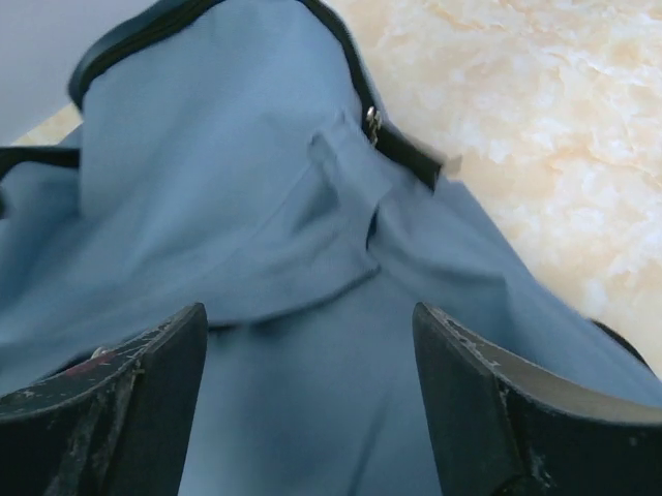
* **the spot at pixel (x=110, y=411) distance from viewpoint:** 79 millimetres.
* **the spot at pixel (x=115, y=322) distance from viewpoint:** 226 millimetres.
* **the spot at pixel (x=457, y=379) distance from viewpoint:** 103 millimetres.
* **the spot at pixel (x=619, y=61) distance from viewpoint:** 366 millimetres.
* **the spot at pixel (x=240, y=259) distance from viewpoint:** 222 millimetres.
* **the spot at pixel (x=94, y=289) distance from viewpoint:** 243 millimetres.
* **the spot at pixel (x=94, y=289) to the spot at pixel (x=110, y=411) straight line:** 188 millimetres.
* **distance camera to the spot at pixel (x=53, y=454):** 62 millimetres.
